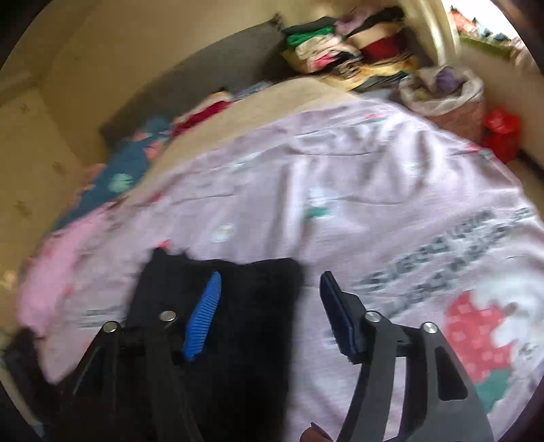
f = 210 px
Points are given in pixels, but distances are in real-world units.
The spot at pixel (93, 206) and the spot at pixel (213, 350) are 101.1 cm apart.
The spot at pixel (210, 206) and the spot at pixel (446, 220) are 36.1 cm apart.
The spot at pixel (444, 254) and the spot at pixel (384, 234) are 6.7 cm apart.
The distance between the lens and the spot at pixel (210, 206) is 37.1 cm.
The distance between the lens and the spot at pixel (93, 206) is 73.9 cm.
